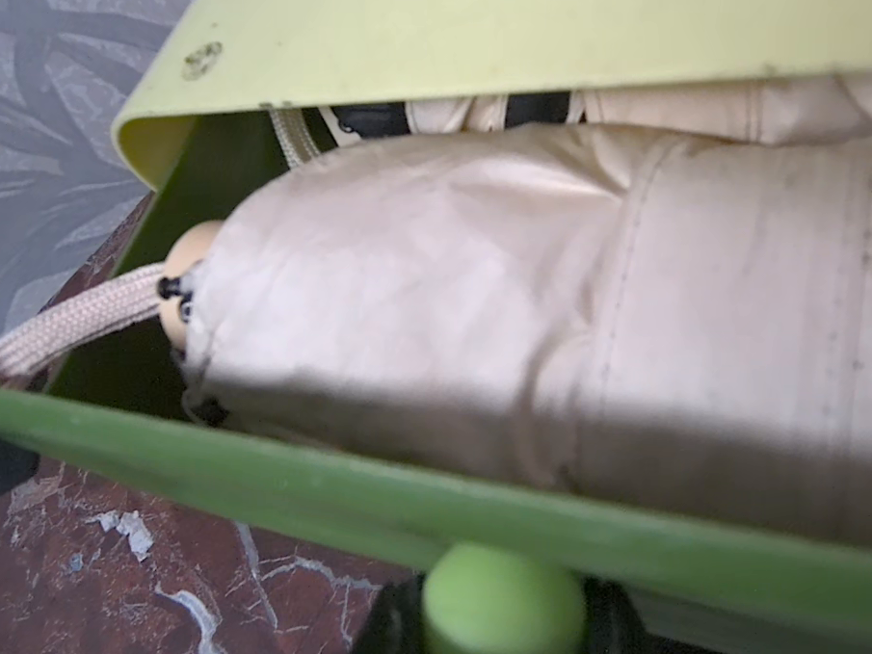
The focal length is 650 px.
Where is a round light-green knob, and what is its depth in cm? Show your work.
Position in the image: (503, 607)
Opposite edges: (424, 645), (582, 645)
Apparent span = 582 − 424 = 158 px
Real span ≈ 1.9 cm
Depth = focal length × real span / apparent span = 650 × 1.9 / 158 = 7.8 cm
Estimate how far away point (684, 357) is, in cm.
8.1
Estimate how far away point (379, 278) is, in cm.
9.7
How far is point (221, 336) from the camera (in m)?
0.104
